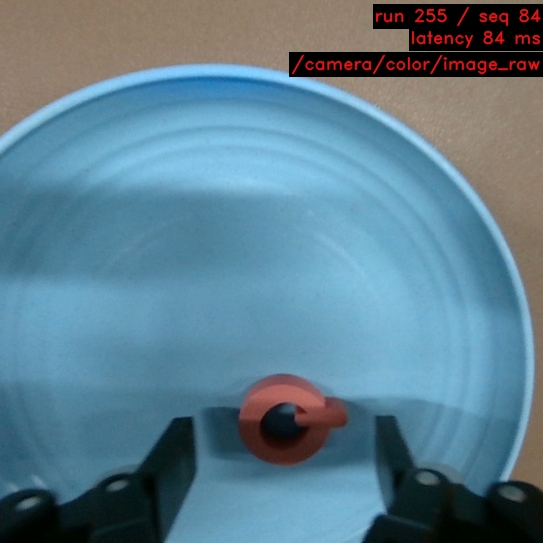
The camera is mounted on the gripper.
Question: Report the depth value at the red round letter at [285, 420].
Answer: About 6 inches.

